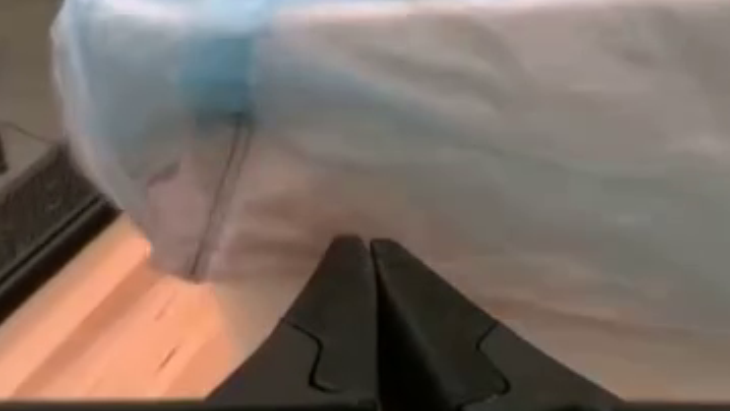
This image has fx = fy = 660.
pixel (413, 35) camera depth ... 11.1 cm
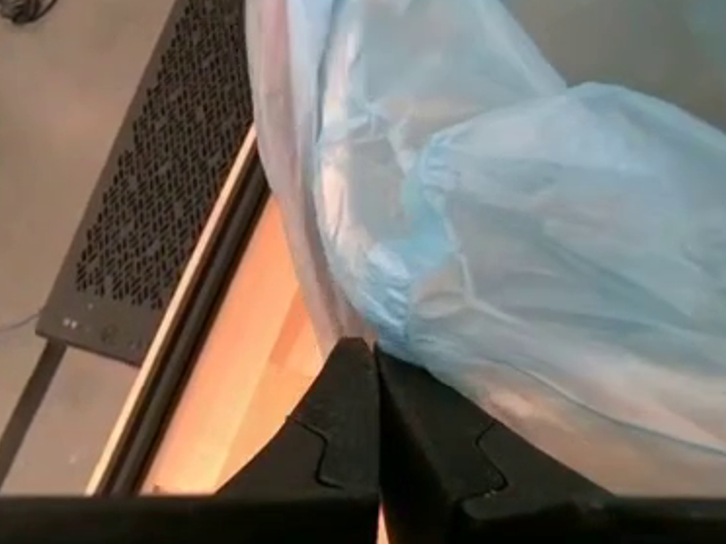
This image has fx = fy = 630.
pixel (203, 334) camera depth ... 43.9 cm
